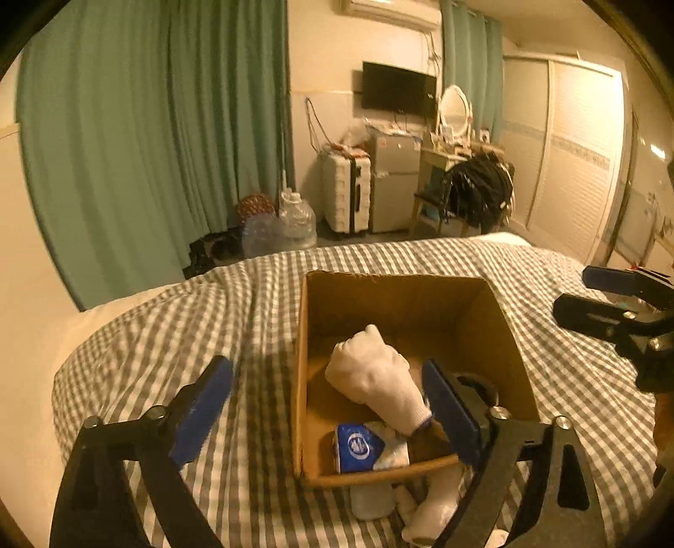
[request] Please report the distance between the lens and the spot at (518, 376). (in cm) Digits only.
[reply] 18.9
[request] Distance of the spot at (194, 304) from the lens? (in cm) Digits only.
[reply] 30.7
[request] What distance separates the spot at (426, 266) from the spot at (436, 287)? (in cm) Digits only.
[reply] 19.0
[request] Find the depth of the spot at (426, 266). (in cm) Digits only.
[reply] 45.3
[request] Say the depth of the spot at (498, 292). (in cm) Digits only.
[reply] 38.1
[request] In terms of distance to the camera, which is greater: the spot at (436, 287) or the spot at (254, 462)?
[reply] spot at (436, 287)
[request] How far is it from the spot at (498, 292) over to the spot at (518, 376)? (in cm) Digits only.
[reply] 23.6
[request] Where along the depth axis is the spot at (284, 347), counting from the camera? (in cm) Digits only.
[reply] 29.5
